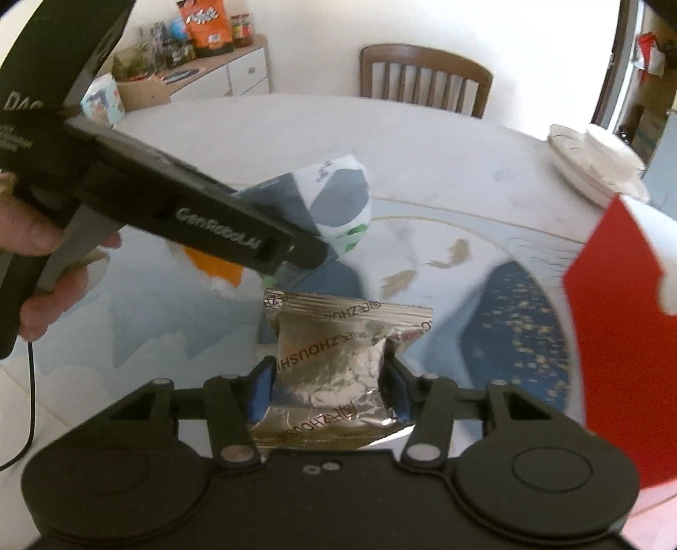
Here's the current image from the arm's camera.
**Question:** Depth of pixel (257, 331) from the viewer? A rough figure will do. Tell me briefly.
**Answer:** In this image, the depth of pixel (257, 331) is roughly 9 inches.

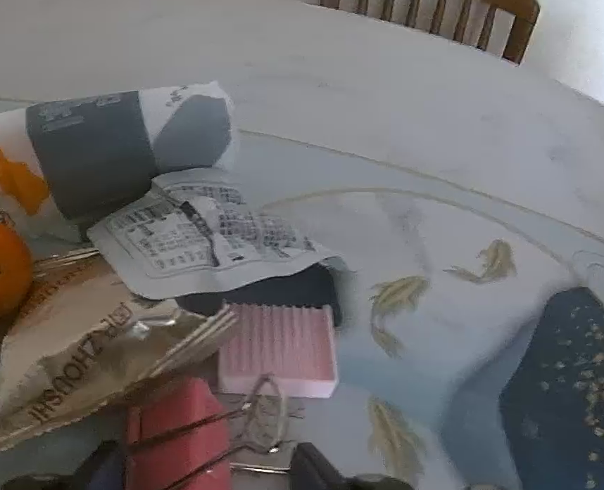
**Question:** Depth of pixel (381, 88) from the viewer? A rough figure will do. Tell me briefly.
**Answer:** In this image, the depth of pixel (381, 88) is roughly 16 inches.

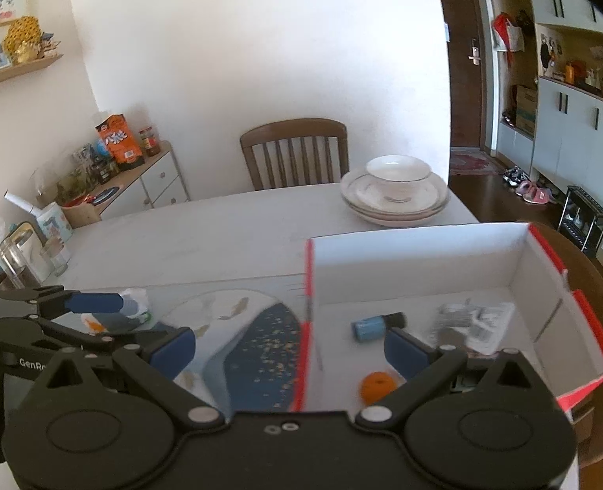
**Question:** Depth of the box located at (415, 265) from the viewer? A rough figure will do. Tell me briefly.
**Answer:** In this image, the depth of the box located at (415, 265) is roughly 13 inches.

